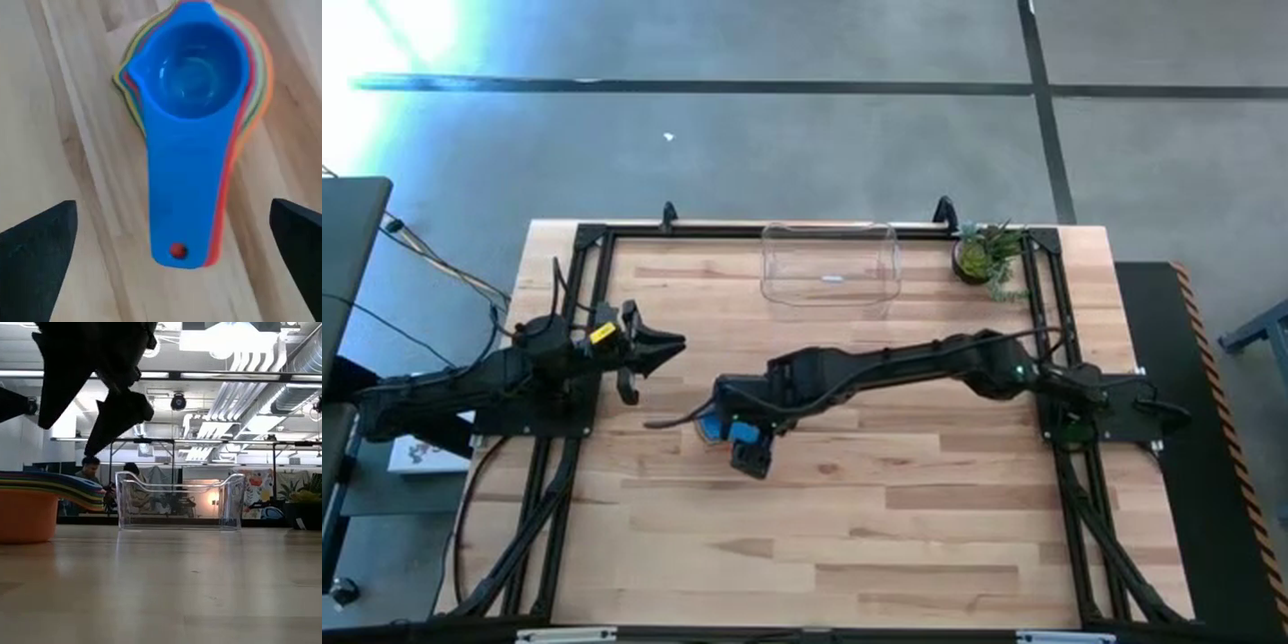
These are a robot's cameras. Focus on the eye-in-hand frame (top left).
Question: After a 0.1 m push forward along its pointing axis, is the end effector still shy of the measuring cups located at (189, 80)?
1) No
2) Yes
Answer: 1)

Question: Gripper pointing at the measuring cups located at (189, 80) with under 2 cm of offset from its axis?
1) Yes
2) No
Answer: 2)

